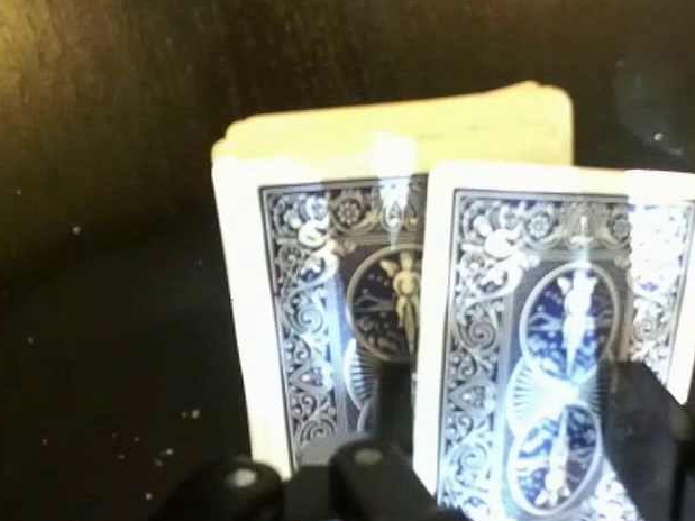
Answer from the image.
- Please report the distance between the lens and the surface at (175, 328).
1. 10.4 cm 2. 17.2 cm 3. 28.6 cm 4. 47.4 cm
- 2.
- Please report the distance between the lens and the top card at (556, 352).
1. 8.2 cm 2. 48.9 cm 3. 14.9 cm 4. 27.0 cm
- 3.
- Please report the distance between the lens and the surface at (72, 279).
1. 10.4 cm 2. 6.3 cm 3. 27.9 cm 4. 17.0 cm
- 4.
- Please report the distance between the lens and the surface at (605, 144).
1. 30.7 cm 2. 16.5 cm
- 2.
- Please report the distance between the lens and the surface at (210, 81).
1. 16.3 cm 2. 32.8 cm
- 1.
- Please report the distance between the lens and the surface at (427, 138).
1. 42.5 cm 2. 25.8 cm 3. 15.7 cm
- 3.
